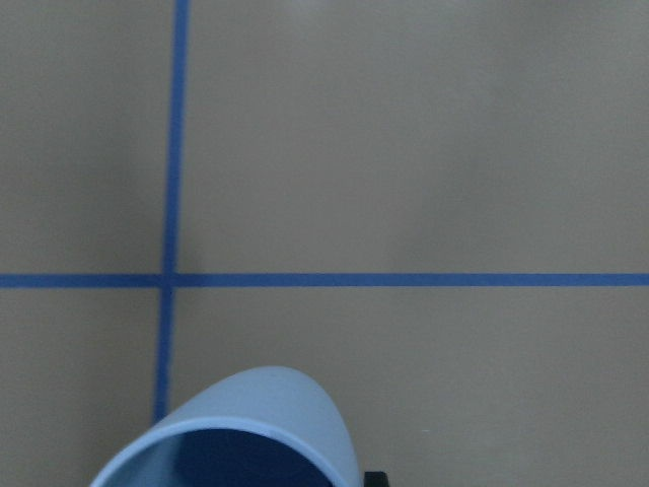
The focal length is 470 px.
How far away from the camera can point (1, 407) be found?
312mm

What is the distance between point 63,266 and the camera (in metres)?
0.315

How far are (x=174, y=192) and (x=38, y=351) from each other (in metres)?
0.140

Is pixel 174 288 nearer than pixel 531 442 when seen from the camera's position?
Yes

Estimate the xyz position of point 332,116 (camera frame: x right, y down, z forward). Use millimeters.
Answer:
(5, -94, 340)

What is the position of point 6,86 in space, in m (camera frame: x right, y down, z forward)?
(-0.211, -0.106, 0.311)

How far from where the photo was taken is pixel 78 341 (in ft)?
1.029

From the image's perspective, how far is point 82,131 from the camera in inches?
12.38

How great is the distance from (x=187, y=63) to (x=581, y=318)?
0.343m

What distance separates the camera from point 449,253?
347mm

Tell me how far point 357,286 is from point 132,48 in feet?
0.737

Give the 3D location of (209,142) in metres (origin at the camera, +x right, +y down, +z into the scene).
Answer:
(-0.079, -0.071, 0.322)

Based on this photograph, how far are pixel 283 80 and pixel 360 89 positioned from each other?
0.056m

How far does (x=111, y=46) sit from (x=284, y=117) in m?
0.126

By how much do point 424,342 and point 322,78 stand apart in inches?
8.10

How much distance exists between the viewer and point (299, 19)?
336mm

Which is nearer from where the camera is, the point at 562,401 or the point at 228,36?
the point at 228,36

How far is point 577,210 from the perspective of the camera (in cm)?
35.8

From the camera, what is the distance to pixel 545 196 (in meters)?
0.356

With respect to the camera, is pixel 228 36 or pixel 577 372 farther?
pixel 577 372

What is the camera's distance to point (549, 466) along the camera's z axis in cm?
35.3
